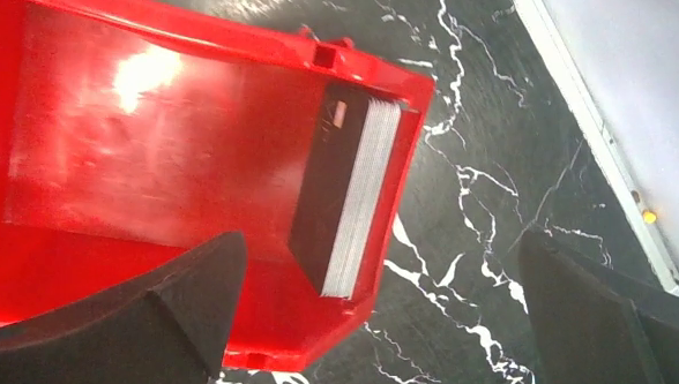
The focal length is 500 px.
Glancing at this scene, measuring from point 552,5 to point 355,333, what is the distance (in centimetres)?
21.7

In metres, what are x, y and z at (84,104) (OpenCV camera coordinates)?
(-0.111, -0.039, 0.229)

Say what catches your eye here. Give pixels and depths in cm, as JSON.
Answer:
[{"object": "credit cards", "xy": [353, 190], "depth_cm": 20.2}]

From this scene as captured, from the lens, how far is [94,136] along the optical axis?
233 mm

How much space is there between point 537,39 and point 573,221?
0.11 meters

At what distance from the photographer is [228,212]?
0.25 m

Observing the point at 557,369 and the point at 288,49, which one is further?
the point at 288,49

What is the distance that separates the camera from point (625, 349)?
8.0 centimetres

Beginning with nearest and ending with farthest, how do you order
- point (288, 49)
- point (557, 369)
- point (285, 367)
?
point (557, 369), point (288, 49), point (285, 367)

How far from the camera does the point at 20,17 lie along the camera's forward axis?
0.21m

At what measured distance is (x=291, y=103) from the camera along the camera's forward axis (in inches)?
9.51

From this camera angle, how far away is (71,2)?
150mm

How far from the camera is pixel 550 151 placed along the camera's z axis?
10.66 inches

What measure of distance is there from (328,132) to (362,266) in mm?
62

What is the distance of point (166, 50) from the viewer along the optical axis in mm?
227

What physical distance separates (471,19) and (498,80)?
0.04 metres

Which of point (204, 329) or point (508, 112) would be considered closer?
point (204, 329)

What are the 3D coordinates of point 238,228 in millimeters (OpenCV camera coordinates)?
(-49, 18, 256)
